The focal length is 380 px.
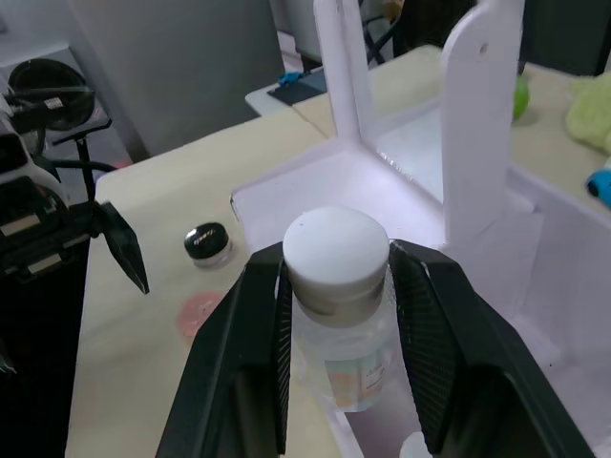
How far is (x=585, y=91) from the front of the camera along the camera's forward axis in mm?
466

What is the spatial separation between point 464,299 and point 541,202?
8.04 inches

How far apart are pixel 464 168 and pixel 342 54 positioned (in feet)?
0.518

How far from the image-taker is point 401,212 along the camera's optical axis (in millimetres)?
262

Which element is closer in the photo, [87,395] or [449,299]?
[449,299]

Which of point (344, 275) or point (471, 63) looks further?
point (471, 63)

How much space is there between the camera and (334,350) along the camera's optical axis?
0.099 meters

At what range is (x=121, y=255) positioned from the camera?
234 mm

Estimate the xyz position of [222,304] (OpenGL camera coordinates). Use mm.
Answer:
(-15, -15, -71)

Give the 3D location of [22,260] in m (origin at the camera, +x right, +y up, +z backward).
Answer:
(-0.169, -0.021, -0.224)

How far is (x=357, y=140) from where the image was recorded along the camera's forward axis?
0.343m

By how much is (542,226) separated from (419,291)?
0.207 meters

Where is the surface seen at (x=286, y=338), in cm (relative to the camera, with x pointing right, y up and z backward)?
(-0.3, -2.2, -7.3)

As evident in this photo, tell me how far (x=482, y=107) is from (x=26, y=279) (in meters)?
0.275

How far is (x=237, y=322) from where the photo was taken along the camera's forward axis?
0.066m

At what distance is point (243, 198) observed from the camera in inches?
12.69

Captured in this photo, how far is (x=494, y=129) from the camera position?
0.615ft

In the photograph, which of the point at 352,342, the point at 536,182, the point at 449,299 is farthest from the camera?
the point at 536,182

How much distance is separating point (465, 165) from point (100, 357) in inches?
15.15

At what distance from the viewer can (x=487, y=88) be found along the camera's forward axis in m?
0.170

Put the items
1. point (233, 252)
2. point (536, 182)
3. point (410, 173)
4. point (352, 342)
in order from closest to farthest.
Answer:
point (352, 342) < point (536, 182) < point (410, 173) < point (233, 252)

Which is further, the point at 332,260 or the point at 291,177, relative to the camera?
the point at 291,177

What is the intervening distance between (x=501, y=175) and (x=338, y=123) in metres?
0.161
